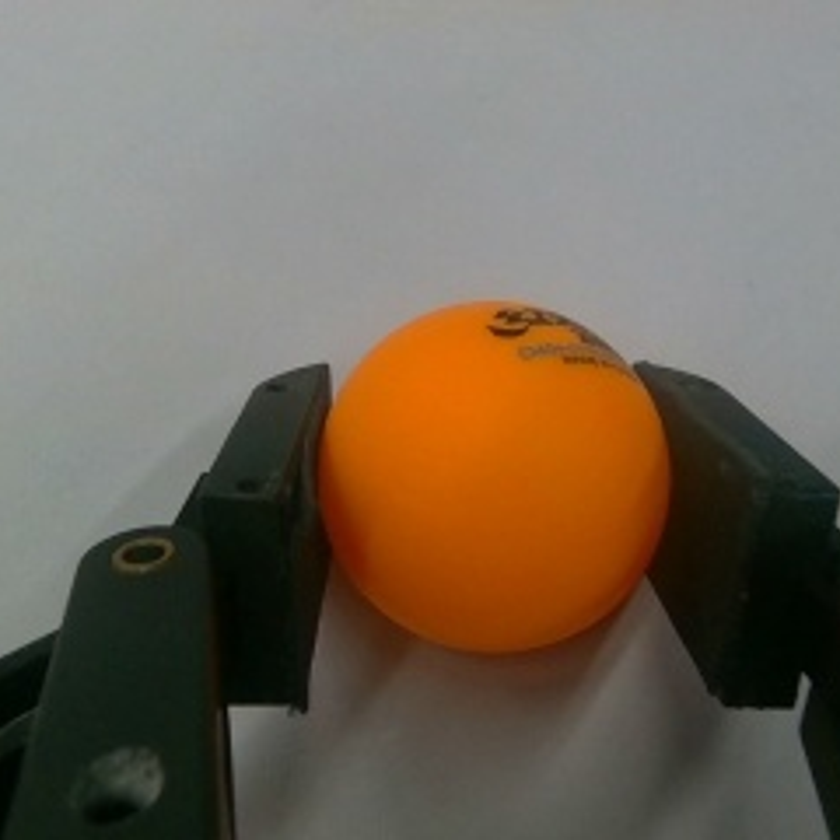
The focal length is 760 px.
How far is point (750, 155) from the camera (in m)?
0.142
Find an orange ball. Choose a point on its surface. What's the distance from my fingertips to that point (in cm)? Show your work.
Where the fingertips would meet: at (470, 433), depth ~ 11.2 cm
Orange ball: at (491, 446), depth ~ 7.2 cm
Ahead = object depth - fingertip depth = 7.2 - 11.2 = -4.0 cm
Right of the fingertips ~ -0.1 cm
Down from the fingertips ~ 0.1 cm
Distance = sqrt(ahead**2 + right**2 + down**2) = sqrt((-4.0)**2 + (-0.1)**2 + 0.1**2) = 4.0 cm
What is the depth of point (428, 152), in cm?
14.3
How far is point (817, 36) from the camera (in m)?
0.158
